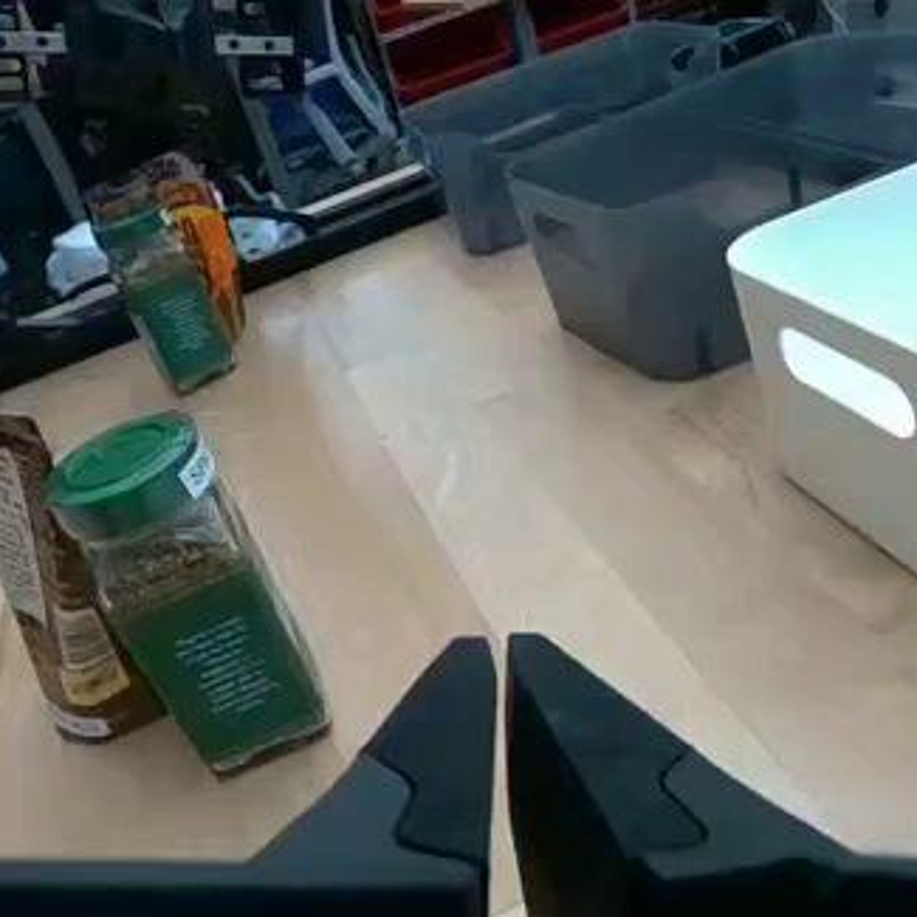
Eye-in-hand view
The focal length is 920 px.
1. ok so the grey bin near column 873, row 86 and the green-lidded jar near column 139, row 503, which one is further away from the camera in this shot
grey bin
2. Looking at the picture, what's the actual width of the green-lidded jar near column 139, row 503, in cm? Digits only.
4.4
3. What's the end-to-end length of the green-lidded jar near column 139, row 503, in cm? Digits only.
11.0
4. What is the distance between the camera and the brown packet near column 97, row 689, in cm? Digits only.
30.9
